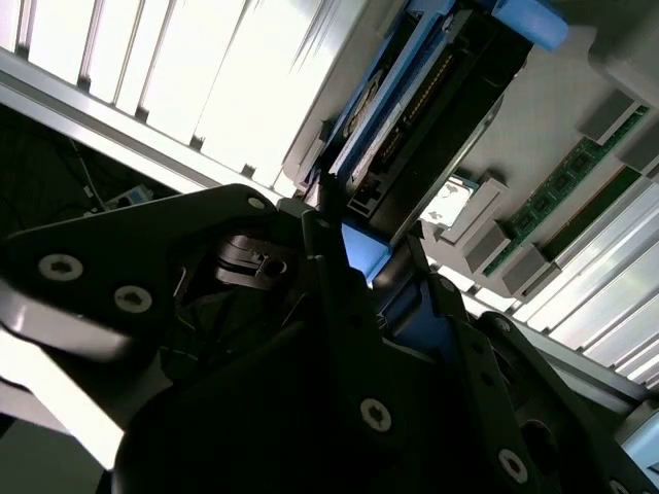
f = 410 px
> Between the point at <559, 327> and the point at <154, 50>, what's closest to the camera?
The point at <154, 50>.
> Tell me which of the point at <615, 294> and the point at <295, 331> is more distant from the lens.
The point at <615, 294>.
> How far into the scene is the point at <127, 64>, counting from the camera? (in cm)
25.6 centimetres.
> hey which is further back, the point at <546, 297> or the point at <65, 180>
The point at <65, 180>.
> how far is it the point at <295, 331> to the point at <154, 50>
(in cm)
23.9 centimetres.
